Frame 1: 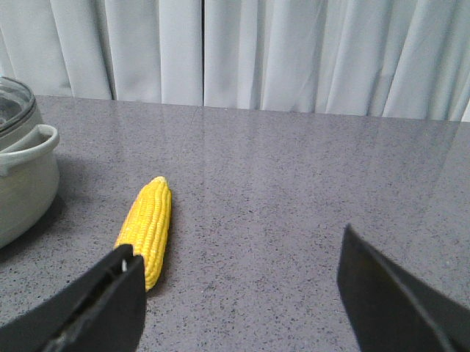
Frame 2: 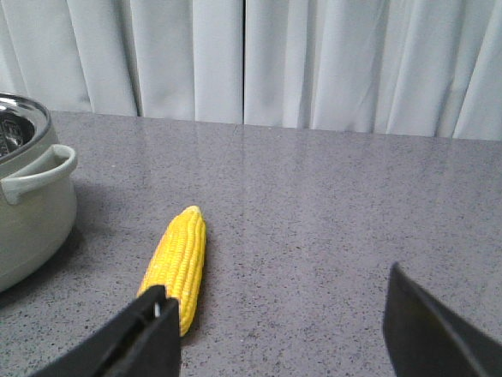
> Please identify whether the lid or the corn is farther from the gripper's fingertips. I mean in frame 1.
The lid.
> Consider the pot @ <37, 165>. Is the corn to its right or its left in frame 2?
Right.
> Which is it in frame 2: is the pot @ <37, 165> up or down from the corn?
Up.
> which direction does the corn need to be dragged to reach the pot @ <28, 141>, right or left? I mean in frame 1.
Left.
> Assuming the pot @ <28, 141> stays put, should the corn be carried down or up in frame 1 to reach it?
Up.
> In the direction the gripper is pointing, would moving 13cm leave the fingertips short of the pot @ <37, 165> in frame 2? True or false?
True.
